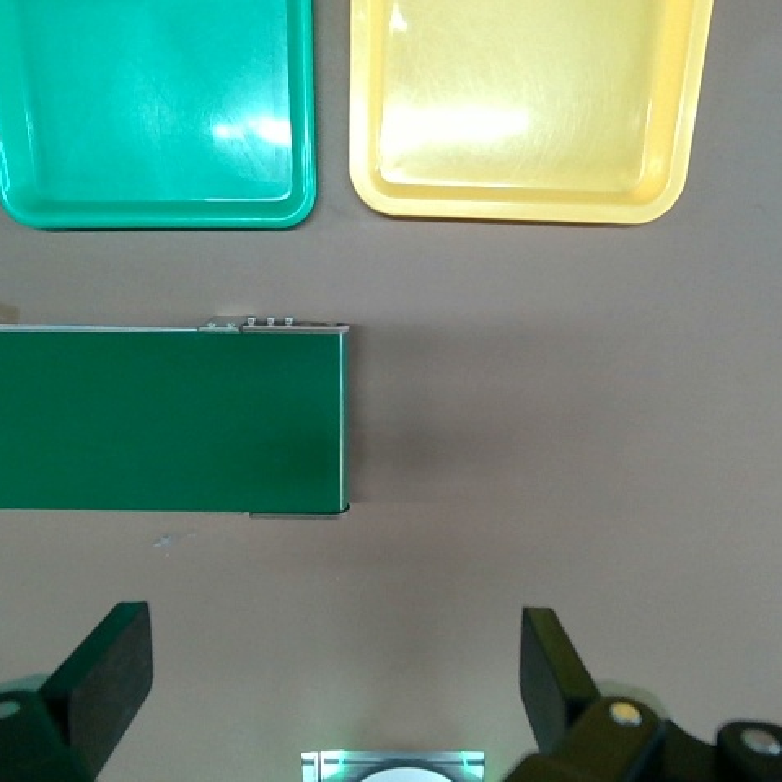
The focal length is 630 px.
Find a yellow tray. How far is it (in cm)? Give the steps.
Position in the image: (500, 109)
Endpoints: (351, 111), (694, 111)
Size in the image = 694 - 351 = 343 px
True size: about 26.5 cm
Distance = focal length * true size / size in the image = 630 * 26.5 / 343 = 48.7 cm
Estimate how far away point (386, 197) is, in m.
0.496
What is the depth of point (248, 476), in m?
0.511
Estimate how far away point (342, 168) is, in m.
0.515
